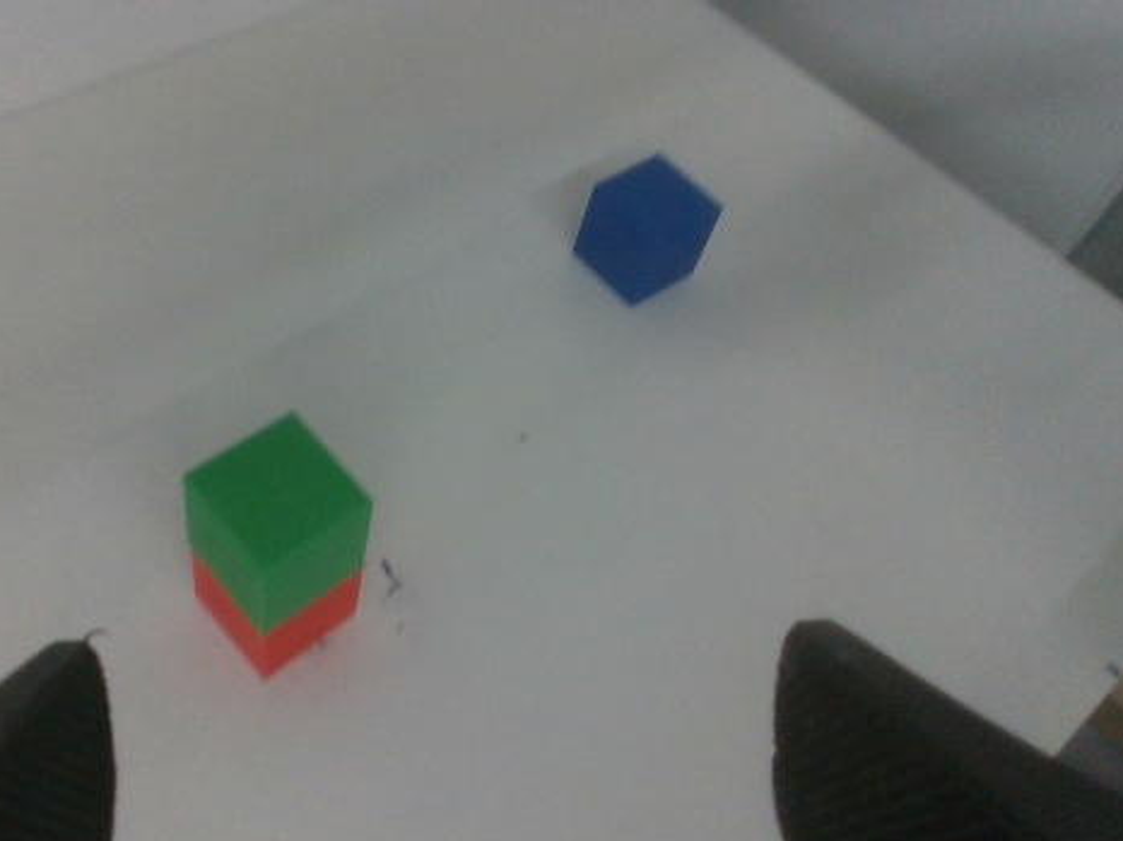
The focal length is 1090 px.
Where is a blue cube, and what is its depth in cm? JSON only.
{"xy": [647, 227], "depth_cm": 57.2}
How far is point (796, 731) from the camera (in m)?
0.112
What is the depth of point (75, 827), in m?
0.108
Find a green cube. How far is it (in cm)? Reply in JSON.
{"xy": [275, 502], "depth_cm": 40.2}
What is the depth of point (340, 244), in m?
0.632
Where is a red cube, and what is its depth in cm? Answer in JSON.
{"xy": [275, 620], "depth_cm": 42.7}
